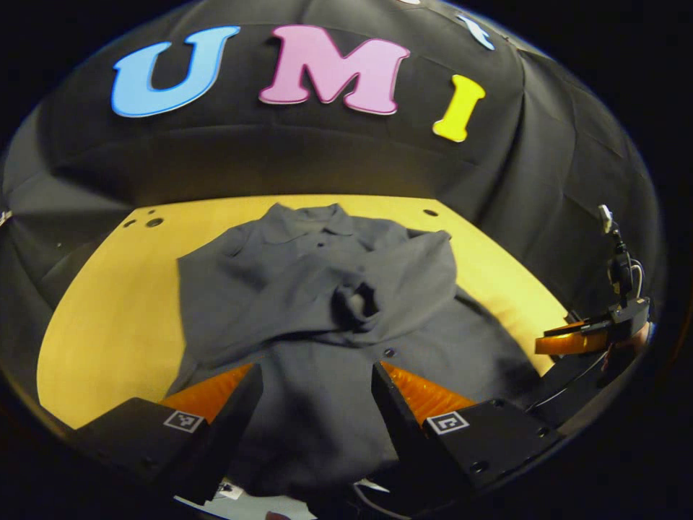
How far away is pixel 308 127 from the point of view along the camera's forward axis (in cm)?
50.6

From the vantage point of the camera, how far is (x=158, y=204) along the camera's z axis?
524mm

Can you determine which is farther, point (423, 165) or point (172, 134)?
point (423, 165)

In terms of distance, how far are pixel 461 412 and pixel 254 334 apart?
0.742 feet

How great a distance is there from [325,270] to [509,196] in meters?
0.779

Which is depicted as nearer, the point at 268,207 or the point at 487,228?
the point at 268,207

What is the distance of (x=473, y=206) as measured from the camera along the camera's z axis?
830 millimetres

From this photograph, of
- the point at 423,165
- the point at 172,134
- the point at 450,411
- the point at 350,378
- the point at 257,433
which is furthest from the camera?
the point at 423,165

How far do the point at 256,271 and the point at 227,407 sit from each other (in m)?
0.262

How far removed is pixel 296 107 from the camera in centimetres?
44.6

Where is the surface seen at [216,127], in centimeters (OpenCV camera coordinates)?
(-30.6, -38.1, 41.7)

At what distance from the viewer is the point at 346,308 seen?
0.840 feet

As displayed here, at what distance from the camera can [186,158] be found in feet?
1.479

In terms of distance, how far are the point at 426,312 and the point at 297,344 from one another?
7.10 inches

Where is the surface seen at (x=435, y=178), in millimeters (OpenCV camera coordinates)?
(337, -338, 766)

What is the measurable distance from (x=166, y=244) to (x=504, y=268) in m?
0.857

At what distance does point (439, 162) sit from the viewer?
703 millimetres

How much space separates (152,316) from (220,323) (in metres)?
0.122

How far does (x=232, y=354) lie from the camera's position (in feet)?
0.697

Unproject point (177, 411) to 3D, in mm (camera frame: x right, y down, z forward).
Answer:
(-63, 67, 52)

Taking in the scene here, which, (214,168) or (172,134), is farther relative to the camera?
(214,168)

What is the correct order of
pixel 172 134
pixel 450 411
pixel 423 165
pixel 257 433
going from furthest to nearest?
1. pixel 423 165
2. pixel 172 134
3. pixel 257 433
4. pixel 450 411

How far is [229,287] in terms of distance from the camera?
29.7 cm
